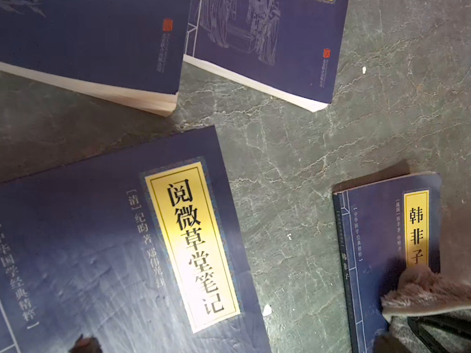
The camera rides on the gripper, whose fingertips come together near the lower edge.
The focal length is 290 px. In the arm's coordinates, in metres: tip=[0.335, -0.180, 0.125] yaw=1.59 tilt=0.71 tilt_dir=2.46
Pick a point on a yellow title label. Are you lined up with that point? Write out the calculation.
Yellow title label: at (180, 196)
Spot straight below the gripper: (174, 289)
Offset right in the picture ≈ 0.000 m
Offset up in the picture ≈ 0.048 m
Picture right, in the arm's axes = (cos(yaw), sin(yaw)) = (cos(1.59), sin(1.59)) = (-0.019, 1.000)
Picture up, in the arm's axes = (-sin(yaw), cos(yaw)) = (-1.000, -0.019)
Move = offset right × picture right + offset up × picture up = 0.000 × (-0.019, 1.000) + 0.048 × (-1.000, -0.019) = (-0.048, -0.001) m
New position = tip + move = (0.335, -0.180) + (-0.048, -0.001) = (0.287, -0.181) m
Distance to move = √((-0.048)² + (-0.001)²) = 0.048 m
Lined up (within 0.02 m)? 0.048 ≥ 0.02, so no
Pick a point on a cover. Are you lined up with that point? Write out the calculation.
Cover: at (66, 4)
Spot straight below the gripper: (174, 289)
Offset right in the picture ≈ -0.055 m
Offset up in the picture ≈ 0.146 m
Picture right, in the arm's axes = (cos(yaw), sin(yaw)) = (cos(1.59), sin(1.59)) = (-0.019, 1.000)
Picture up, in the arm's axes = (-sin(yaw), cos(yaw)) = (-1.000, -0.019)
Move = offset right × picture right + offset up × picture up = -0.055 × (-0.019, 1.000) + 0.146 × (-1.000, -0.019) = (-0.145, -0.058) m
New position = tip + move = (0.335, -0.180) + (-0.145, -0.058) = (0.190, -0.238) m
Distance to move = √((-0.145)² + (-0.058)²) = 0.156 m
Lined up (within 0.02 m)? 0.156 ≥ 0.02, so no
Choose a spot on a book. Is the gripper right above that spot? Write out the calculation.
Book: at (101, 248)
Spot straight below the gripper: (174, 289)
Offset right in the picture ≈ -0.038 m
Offset up in the picture ≈ 0.024 m
Picture right, in the arm's axes = (cos(yaw), sin(yaw)) = (cos(1.59), sin(1.59)) = (-0.019, 1.000)
Picture up, in the arm's axes = (-sin(yaw), cos(yaw)) = (-1.000, -0.019)
Move = offset right × picture right + offset up × picture up = -0.038 × (-0.019, 1.000) + 0.024 × (-1.000, -0.019) = (-0.023, -0.038) m
New position = tip + move = (0.335, -0.180) + (-0.023, -0.038) = (0.312, -0.218) m
Distance to move = √((-0.023)² + (-0.038)²) = 0.044 m
Lined up (within 0.02 m)? 0.044 ≥ 0.02, so no
